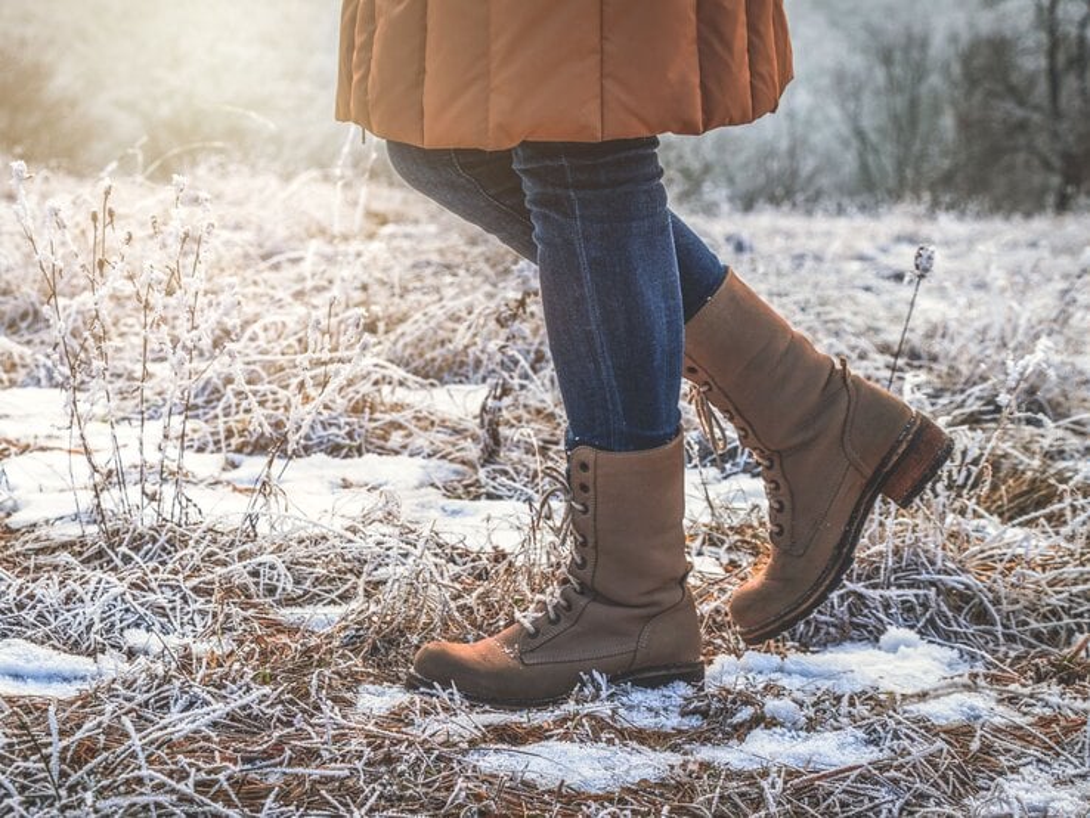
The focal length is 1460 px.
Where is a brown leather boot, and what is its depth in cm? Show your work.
Position in the image: (804, 449)
Edges: (730, 269), (839, 582)
Apparent size = √((839 - 730)² + (582 - 269)²) = 331 px
Actual size ≈ 32.3 cm
Depth = focal length × actual size / apparent size = 1460 × 32.3 / 331 = 142.5 cm
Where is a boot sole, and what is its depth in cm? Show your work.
Position in the image: (615, 679)
Edges: (405, 685), (703, 674)
Apparent size = √((703 - 405)² + (685 - 674)²) = 298 px
Actual size ≈ 28.0 cm
Depth = focal length × actual size / apparent size = 1460 × 28.0 / 298 = 137.2 cm
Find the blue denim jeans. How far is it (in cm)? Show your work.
Position in the image: (588, 269)
Edges: (511, 148), (680, 423)
Apparent size = √((680 - 511)² + (423 - 148)²) = 323 px
Actual size ≈ 28.2 cm
Depth = focal length × actual size / apparent size = 1460 × 28.2 / 323 = 127.5 cm
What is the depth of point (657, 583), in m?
1.355
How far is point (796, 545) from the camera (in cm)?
141.7
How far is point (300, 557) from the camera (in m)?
1.557
